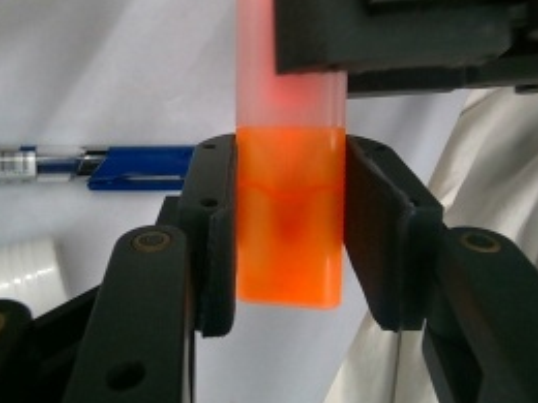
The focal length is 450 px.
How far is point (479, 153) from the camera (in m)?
0.258
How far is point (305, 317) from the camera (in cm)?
18.6
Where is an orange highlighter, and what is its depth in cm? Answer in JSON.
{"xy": [290, 104], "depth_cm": 9.0}
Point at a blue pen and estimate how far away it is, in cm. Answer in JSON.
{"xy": [116, 168], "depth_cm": 14.6}
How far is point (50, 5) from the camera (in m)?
0.145
